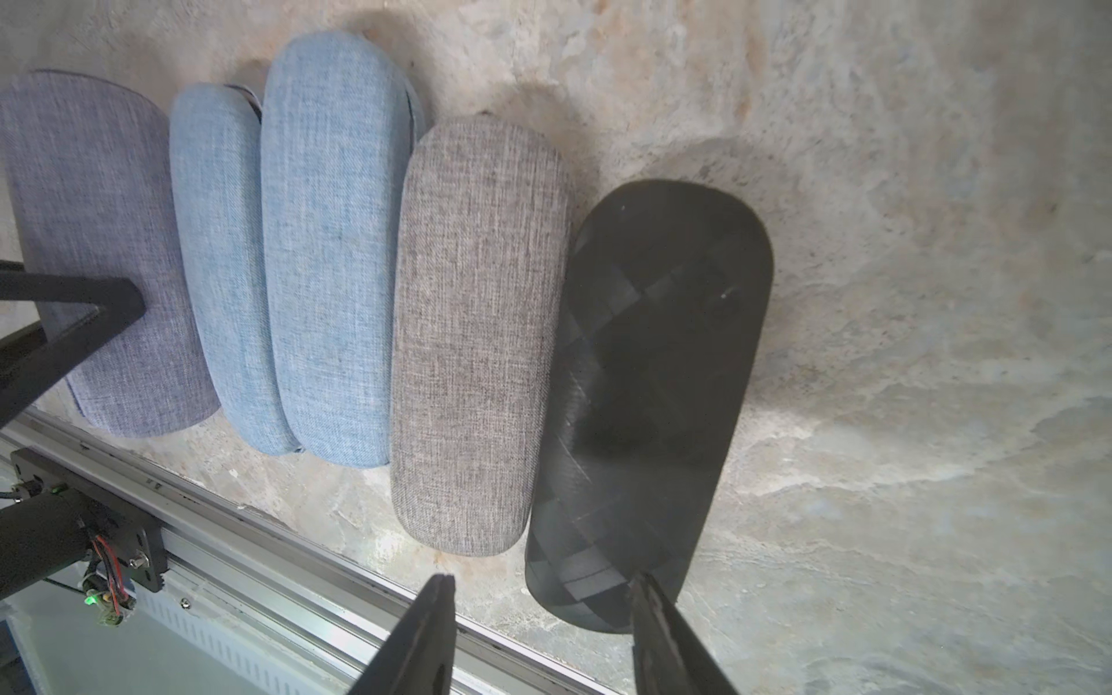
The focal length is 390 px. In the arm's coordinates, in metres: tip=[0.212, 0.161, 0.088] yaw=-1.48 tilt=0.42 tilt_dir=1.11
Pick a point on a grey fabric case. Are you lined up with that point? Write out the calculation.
Grey fabric case: at (484, 230)
Going straight down, the gripper lands at: (585, 494)
Error right in the picture ~ -0.036 m
Error up in the picture ~ 0.081 m
Picture right, in the arm's axes = (cos(yaw), sin(yaw)) = (cos(-1.48), sin(-1.48)) = (0.091, -0.996)
Picture up, in the arm's axes = (-sin(yaw), cos(yaw)) = (0.996, 0.091)
Move = error right * picture right + error up * picture up = -0.036 * (0.091, -0.996) + 0.081 * (0.996, 0.091) = (0.077, 0.043) m
Target = tip + move = (0.212, 0.161) + (0.077, 0.043) = (0.289, 0.204) m
Distance to move = sqrt(0.077**2 + 0.043**2) = 0.088 m
Lined up (within 0.02 m)? 0.088 >= 0.02, so no
